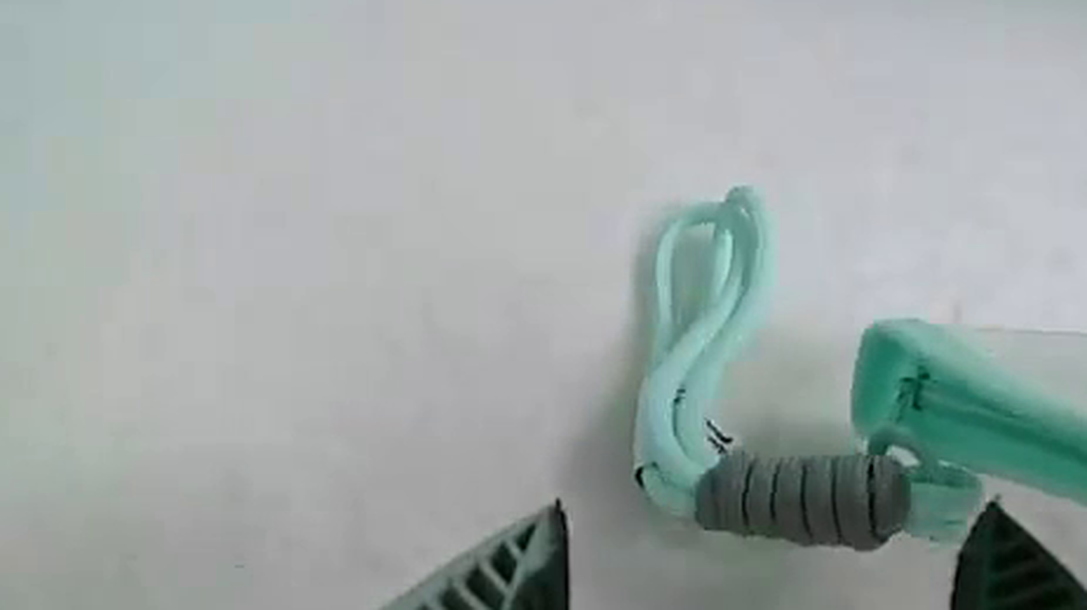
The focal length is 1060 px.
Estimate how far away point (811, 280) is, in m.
0.24
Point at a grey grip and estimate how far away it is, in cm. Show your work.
Position in the image: (813, 500)
Edges: (696, 496), (909, 503)
Size in the image = √((909 - 696)² + (503 - 496)²) = 213 px
Actual size ≈ 3.7 cm
Distance = focal length · actual size / size in the image = 1060 · 3.7 / 213 = 18.4 cm
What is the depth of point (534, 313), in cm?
22.3
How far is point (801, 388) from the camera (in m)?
0.23
